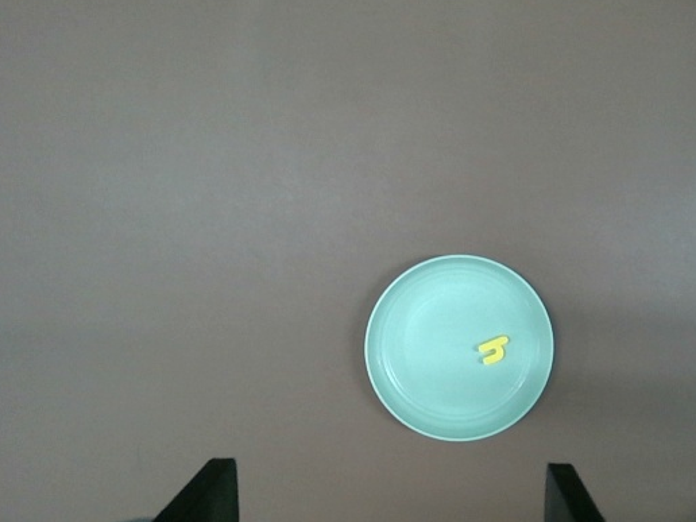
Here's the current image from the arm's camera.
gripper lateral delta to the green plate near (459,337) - 4.5 centimeters to the right
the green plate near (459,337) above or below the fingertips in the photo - above
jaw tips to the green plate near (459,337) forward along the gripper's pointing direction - 40.8 centimeters
